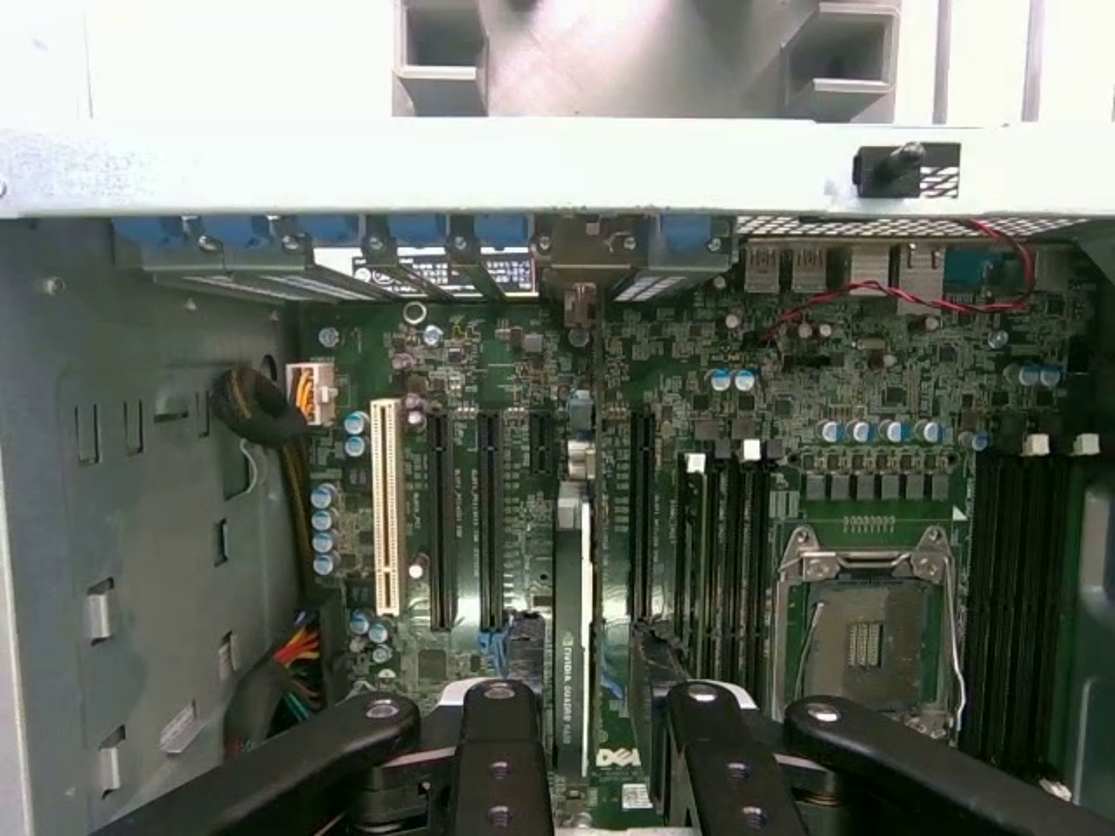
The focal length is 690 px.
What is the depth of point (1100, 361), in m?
0.27
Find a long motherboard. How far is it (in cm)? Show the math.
Position in the image: (734, 478)
Endpoints: (323, 585), (1051, 496)
Size in the image = √((1051 - 323)² + (585 - 496)²) = 733 px
True size ≈ 30.4 cm
Depth = focal length × true size / size in the image = 690 × 30.4 / 733 = 28.6 cm
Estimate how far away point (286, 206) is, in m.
0.12
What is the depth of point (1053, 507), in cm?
28.1
